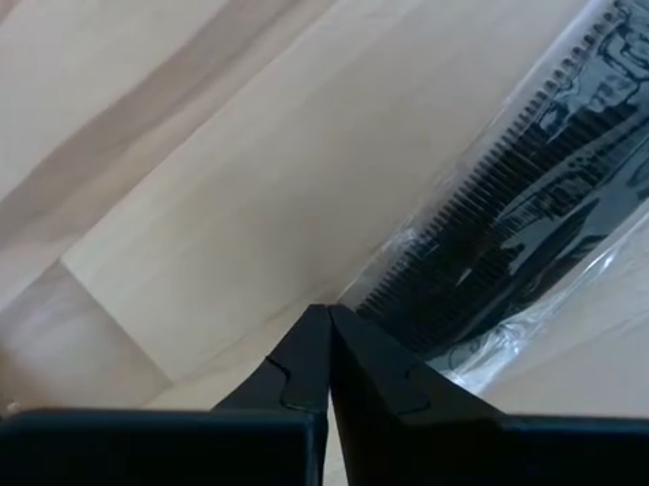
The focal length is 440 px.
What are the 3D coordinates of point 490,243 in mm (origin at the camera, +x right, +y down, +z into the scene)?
(34, 0, 94)

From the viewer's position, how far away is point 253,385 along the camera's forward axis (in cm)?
6.4

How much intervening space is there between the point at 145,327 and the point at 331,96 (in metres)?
0.071

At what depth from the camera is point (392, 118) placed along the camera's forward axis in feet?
0.286

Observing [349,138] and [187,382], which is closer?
[349,138]

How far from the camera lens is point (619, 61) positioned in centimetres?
8.2

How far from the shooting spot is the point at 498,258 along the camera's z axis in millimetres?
95

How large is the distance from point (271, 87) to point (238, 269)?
4.1 centimetres

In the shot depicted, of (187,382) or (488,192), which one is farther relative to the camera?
(187,382)

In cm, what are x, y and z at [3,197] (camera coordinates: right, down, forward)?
(-7.7, -1.1, 9.8)

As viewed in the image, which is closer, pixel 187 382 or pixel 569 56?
pixel 569 56

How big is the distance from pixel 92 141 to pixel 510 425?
9.5cm

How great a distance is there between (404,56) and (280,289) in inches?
2.17

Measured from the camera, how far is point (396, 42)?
83mm

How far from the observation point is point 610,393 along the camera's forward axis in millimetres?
105

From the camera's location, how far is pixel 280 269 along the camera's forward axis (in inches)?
3.91

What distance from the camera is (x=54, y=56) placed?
3.44 inches

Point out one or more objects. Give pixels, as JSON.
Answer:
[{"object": "clear packet", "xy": [532, 230]}]
